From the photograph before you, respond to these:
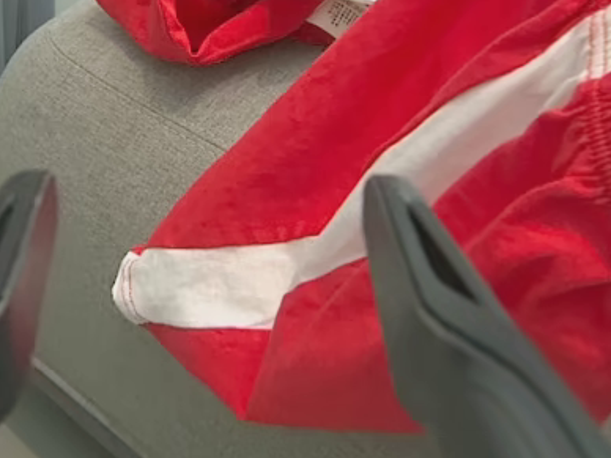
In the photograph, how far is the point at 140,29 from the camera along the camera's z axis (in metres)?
0.41

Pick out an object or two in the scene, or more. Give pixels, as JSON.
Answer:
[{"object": "shorts", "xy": [594, 85]}]

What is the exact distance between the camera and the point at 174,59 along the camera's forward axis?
0.40 m

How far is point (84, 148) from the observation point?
1.382ft

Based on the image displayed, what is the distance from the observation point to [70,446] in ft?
1.98

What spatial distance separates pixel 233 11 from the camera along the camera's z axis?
1.355 ft

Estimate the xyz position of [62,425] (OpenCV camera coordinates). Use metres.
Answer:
(-0.195, 0.159, 0.611)

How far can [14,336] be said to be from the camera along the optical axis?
8.3cm

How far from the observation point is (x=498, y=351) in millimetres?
81

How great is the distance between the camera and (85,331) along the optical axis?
0.46m
